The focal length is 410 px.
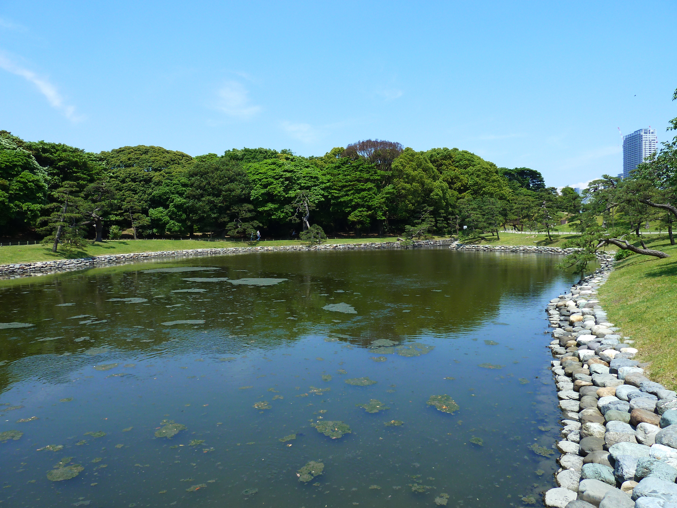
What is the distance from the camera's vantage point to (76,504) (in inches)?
217

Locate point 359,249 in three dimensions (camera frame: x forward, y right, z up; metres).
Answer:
(55.44, 2.88, 0.68)

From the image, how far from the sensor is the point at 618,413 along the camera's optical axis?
695 cm

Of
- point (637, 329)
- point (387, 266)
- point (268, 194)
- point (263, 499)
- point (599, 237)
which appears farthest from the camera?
point (268, 194)

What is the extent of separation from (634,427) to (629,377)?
1.74 metres

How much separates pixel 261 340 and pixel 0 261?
30.5m

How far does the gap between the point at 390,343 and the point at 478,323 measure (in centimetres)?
421

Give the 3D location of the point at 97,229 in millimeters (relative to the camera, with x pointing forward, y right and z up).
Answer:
(44875, -26430, 2649)

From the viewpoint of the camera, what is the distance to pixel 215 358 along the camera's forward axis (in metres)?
11.1

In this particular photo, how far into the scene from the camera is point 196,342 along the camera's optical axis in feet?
41.5

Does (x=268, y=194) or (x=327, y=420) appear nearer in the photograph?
(x=327, y=420)

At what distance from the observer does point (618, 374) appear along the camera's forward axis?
8.41 meters

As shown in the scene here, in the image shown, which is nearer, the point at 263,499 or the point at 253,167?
the point at 263,499

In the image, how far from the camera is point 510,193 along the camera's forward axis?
76750 mm

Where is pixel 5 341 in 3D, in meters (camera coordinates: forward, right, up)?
(12.95, -10.56, -2.78)

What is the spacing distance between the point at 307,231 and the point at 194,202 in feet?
50.9

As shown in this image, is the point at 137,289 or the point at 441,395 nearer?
the point at 441,395

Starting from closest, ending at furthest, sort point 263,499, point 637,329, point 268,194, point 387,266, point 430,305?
point 263,499
point 637,329
point 430,305
point 387,266
point 268,194

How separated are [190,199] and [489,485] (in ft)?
179

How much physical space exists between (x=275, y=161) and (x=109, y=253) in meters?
27.8

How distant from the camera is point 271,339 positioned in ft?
42.5

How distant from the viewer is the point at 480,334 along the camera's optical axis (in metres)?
13.3

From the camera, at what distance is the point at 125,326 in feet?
47.8
